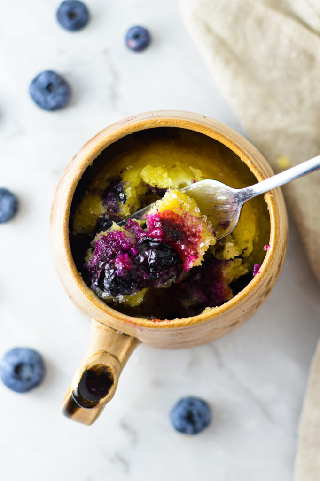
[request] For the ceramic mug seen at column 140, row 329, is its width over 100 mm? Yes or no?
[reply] no
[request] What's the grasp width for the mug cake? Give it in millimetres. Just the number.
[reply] 76
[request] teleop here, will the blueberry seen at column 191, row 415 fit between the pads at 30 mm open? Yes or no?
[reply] yes
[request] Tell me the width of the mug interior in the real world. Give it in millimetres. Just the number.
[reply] 78
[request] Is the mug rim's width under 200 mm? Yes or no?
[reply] yes
